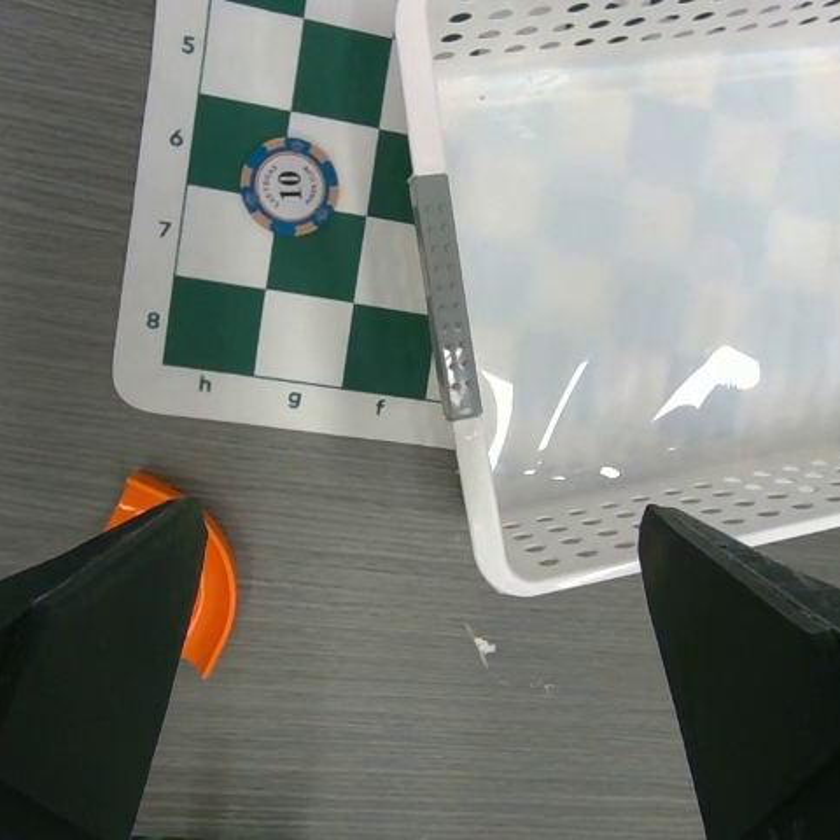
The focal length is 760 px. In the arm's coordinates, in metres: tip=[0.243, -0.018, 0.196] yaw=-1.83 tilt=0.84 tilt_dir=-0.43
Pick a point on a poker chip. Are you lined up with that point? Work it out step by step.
Poker chip: pixel (291, 182)
Spot straight below the gripper: (346, 443)
Offset right in the image ≈ -0.022 m
Offset up in the image ≈ 0.109 m
Image right, in the arm's axes = (cos(yaw), sin(yaw)) = (cos(-1.83), sin(-1.83)) = (-0.256, -0.967)
Image up, in the arm's axes = (-sin(yaw), cos(yaw)) = (0.967, -0.256)
Move = offset right · image right + offset up · image up = -0.022 · (-0.256, -0.967) + 0.109 · (0.967, -0.256) = (0.111, -0.007) m
Target = tip + move = (0.243, -0.018) + (0.111, -0.007) = (0.354, -0.025) m
Length of the move = √(0.111² + (-0.007)²) = 0.111 m
Lined up (within 0.02 m)? 0.111 ≥ 0.02, so no
